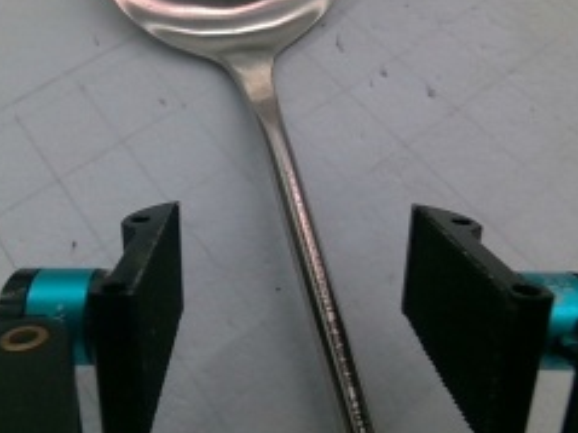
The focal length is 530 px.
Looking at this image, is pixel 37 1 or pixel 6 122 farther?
pixel 37 1

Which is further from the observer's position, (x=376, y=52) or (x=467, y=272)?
(x=376, y=52)

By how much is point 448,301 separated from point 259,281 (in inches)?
2.01

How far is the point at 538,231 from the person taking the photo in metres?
0.136

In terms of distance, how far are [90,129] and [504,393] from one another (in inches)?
4.67

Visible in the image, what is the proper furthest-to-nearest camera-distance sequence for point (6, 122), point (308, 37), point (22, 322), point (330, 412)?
point (308, 37) > point (6, 122) > point (330, 412) > point (22, 322)

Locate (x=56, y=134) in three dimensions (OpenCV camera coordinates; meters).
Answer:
(-0.064, -0.023, 0.140)

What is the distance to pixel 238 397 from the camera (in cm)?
11.2

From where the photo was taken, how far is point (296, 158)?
0.463 feet

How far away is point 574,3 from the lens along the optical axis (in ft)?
0.573

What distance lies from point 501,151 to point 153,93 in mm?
98

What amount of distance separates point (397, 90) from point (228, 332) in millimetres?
85

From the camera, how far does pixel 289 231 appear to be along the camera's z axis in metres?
0.130

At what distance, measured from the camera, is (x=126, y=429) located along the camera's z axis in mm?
74

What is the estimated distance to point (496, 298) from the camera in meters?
0.073

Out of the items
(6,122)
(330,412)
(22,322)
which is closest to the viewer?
(22,322)

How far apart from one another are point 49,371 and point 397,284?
0.087m

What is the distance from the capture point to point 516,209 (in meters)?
0.138

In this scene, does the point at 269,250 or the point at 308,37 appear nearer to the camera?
the point at 269,250

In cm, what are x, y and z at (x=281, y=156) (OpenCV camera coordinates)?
(-0.2, -1.6, 14.0)

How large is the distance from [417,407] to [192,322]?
5.2cm

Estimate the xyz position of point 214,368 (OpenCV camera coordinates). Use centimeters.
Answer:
(-1.7, 3.4, 11.5)

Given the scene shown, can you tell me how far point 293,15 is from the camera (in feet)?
0.531
